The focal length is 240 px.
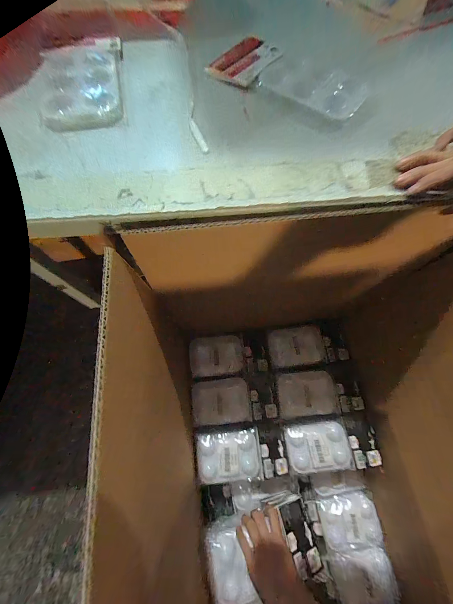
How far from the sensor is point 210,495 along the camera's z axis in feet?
1.828

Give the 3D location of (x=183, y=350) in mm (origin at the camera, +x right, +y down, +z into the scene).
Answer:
(-101, 116, 560)

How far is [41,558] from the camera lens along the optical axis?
595 mm

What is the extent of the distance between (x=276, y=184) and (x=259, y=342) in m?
0.402

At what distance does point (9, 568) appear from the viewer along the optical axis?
0.589 metres

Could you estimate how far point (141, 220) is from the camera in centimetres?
22.7

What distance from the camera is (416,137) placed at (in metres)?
0.267

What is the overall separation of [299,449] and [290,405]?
3.49 inches

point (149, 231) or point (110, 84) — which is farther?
point (110, 84)

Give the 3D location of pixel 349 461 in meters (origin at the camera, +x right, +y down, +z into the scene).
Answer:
(0.254, 0.332, 0.491)

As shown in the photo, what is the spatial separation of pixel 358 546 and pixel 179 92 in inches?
35.22

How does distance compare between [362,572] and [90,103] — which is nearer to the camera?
[90,103]

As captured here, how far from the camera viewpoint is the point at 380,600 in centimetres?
47.7

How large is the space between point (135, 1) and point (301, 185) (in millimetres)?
372

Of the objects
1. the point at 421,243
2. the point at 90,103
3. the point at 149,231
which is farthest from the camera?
the point at 421,243

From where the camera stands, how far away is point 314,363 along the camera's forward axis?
22.38 inches

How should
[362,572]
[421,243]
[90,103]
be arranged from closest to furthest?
1. [90,103]
2. [421,243]
3. [362,572]

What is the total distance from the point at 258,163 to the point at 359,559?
0.796 m

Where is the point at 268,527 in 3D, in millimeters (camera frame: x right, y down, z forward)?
(72, 383, 401)

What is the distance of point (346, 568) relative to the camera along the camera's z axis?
0.506 meters

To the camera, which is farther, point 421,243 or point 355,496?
point 355,496

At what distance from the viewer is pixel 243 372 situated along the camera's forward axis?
0.551 meters

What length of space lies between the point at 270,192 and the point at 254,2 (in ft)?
1.489
